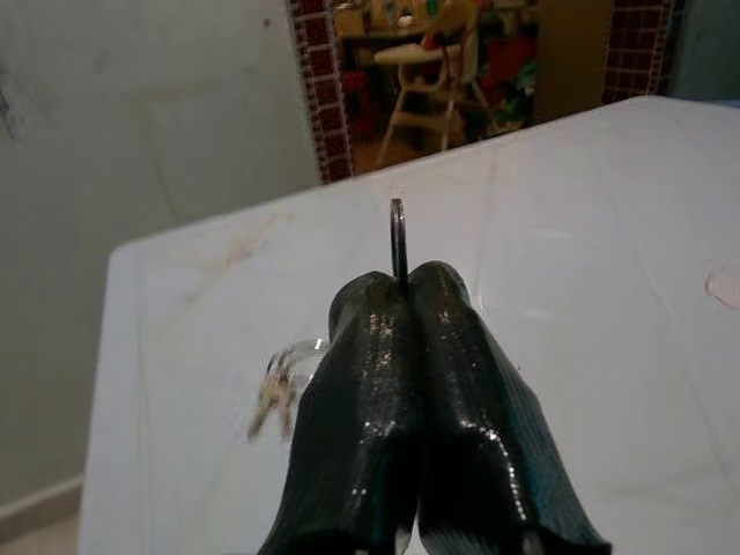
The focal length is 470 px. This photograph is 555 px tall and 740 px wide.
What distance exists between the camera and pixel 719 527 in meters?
0.17

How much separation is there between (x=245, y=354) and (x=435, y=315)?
9.75 inches

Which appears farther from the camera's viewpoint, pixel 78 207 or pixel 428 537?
pixel 78 207

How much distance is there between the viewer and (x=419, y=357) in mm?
70

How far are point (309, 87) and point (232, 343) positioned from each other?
677 millimetres

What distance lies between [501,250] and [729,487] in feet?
0.73

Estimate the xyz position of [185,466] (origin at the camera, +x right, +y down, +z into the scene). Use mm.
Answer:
(-90, 97, 229)

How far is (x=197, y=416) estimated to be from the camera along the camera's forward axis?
0.26 metres

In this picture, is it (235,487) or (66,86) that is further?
(66,86)

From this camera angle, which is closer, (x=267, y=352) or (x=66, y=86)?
(x=267, y=352)

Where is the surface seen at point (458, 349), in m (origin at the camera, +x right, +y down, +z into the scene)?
(0.013, 0.012, 0.067)

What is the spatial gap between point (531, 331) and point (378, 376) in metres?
0.24

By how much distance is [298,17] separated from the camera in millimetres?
830

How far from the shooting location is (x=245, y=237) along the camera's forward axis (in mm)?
485

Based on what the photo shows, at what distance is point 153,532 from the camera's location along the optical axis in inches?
7.87

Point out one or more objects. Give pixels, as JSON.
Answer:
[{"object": "key ring", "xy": [398, 238]}]

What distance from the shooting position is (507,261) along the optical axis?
356mm

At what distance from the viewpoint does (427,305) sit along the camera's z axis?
81mm
